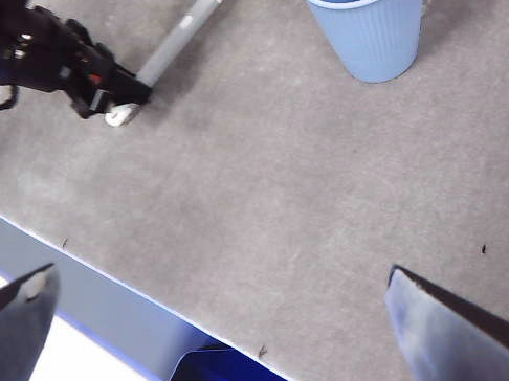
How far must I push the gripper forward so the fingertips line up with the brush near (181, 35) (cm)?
37.2

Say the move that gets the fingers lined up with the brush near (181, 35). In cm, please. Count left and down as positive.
(4.3, -4.2)

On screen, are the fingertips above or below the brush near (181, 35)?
below

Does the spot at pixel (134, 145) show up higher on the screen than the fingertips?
yes

